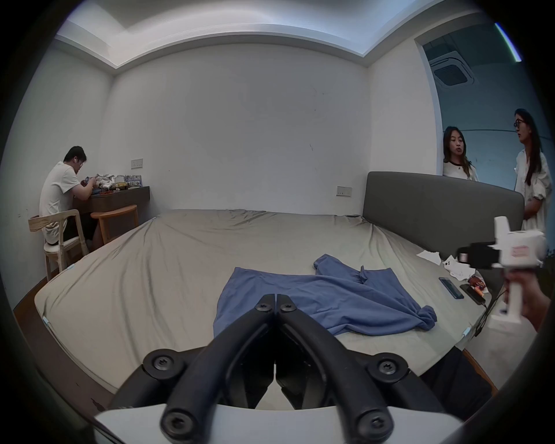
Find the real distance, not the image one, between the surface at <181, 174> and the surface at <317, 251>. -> About 1.376 metres, straight-line.
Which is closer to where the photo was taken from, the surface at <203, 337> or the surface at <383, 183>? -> Going with the surface at <203, 337>.
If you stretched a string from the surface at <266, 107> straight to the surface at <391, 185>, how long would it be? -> Roughly 1.302 metres.
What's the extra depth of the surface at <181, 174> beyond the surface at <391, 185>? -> About 0.181 metres.
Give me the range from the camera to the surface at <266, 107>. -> Depth: 1.270 metres.
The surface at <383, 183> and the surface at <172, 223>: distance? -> 1.755 metres or so.
